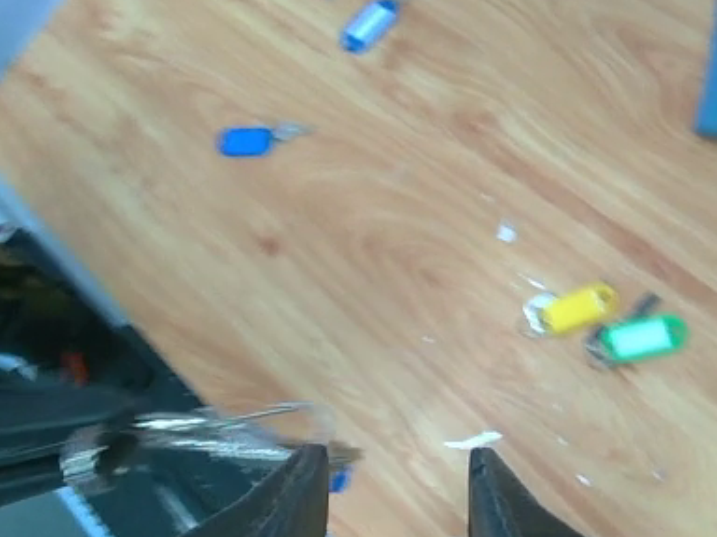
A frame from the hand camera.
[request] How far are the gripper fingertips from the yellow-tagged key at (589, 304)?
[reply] 320 millimeters in a straight line.
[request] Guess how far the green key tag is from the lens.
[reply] The camera is 428 millimeters from the green key tag.
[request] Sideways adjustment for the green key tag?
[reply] About 143 millimeters right.
